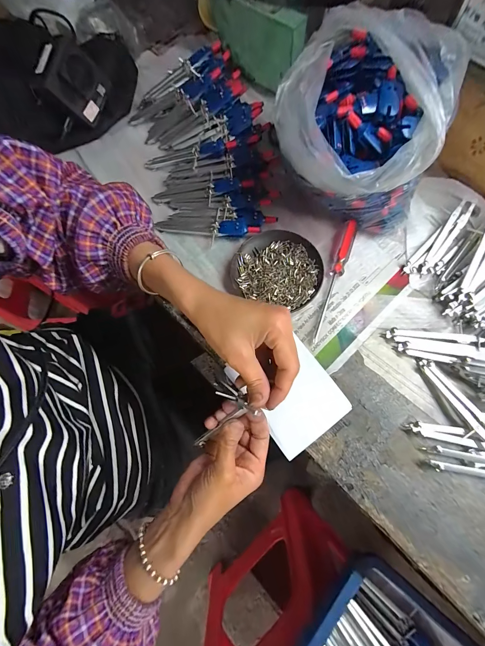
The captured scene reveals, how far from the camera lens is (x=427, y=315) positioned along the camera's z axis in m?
0.346

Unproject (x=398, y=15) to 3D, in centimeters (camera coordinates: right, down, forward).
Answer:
(16.0, -31.1, 29.5)

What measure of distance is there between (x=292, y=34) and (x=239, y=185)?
0.218 meters

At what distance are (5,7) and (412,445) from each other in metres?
0.895

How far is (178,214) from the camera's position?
420 mm

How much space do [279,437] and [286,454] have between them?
21 mm

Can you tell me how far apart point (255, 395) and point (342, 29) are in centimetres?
40.6

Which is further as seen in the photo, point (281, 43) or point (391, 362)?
point (281, 43)

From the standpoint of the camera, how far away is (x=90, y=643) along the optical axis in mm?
233

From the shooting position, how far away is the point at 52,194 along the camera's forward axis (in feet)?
0.890

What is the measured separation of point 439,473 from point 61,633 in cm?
38.6

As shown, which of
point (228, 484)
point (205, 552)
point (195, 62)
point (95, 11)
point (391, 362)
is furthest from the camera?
point (205, 552)

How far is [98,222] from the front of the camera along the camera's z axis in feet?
0.889

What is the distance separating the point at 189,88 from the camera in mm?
461

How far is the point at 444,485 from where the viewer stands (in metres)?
0.285

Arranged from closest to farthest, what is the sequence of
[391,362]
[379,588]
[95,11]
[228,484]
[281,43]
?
1. [228,484]
2. [391,362]
3. [379,588]
4. [281,43]
5. [95,11]

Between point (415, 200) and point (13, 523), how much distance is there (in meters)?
0.567

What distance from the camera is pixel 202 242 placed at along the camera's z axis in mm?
405

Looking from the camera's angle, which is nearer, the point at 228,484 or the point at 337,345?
the point at 228,484

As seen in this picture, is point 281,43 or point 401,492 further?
point 281,43

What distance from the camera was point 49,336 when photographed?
0.399 meters

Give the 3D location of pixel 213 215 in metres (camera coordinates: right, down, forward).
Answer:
(-0.040, -0.151, 0.411)

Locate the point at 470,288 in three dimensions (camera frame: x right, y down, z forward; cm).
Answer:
(27.6, -4.2, 33.1)
